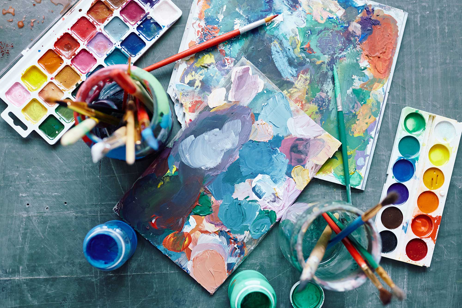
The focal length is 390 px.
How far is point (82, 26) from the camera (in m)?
0.468
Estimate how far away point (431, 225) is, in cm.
48.3
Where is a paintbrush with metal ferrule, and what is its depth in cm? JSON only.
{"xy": [341, 133], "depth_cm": 46.6}
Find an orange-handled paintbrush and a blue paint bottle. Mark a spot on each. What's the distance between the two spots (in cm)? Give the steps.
Orange-handled paintbrush: at (209, 43), depth ≈ 46.4 cm
Blue paint bottle: at (109, 245), depth ≈ 44.5 cm
Difference in the image plane ≈ 26.0 cm
Depth difference = 46.4 - 44.5 = 1.9 cm
Total distance = √(difference in the image plane² + depth difference²) = √(26.0² + 1.9²) = 26.1 cm
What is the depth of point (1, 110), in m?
0.472
